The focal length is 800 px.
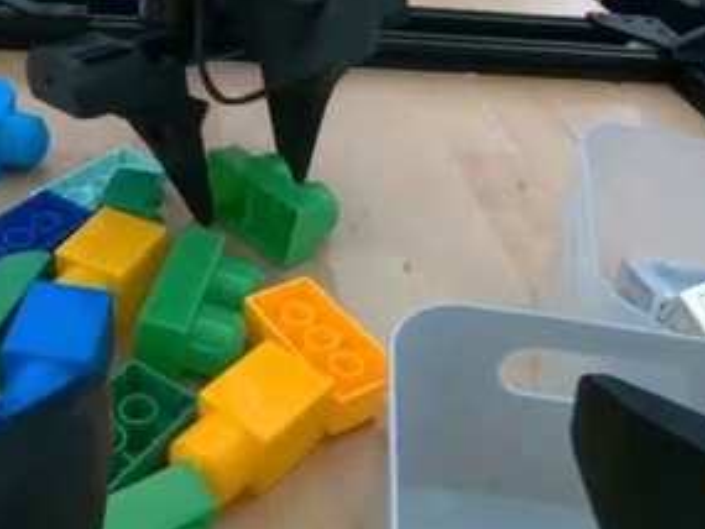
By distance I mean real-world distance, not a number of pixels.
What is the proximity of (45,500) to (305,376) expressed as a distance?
20.1cm

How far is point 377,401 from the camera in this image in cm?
29.6

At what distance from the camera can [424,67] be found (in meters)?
0.572

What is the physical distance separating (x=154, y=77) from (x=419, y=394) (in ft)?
0.538

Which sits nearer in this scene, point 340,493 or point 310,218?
point 340,493

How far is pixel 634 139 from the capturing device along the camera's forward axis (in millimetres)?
367

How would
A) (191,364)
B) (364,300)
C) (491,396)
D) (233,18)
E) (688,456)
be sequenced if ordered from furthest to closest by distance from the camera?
(364,300), (233,18), (191,364), (491,396), (688,456)

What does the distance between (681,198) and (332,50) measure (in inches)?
7.05

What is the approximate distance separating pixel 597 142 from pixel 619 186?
1.30 inches

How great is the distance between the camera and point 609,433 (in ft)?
0.328

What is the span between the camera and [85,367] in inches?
10.51

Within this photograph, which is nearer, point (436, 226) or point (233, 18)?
point (233, 18)

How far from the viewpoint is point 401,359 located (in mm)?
245

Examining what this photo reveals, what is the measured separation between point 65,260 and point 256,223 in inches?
3.85

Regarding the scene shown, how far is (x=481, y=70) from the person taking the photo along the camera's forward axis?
0.584 m

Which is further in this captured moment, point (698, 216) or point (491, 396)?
point (698, 216)

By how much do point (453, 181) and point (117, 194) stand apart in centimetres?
19.6

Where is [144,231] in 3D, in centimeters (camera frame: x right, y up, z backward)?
(-8.6, 1.4, -32.4)

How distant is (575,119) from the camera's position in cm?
54.9

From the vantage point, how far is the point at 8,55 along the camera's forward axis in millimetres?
492

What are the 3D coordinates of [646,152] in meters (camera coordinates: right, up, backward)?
(0.129, 0.050, -0.371)

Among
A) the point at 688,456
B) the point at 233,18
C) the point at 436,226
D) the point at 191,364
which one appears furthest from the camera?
the point at 436,226

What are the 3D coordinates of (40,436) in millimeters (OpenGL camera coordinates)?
(-33, -18, -81)
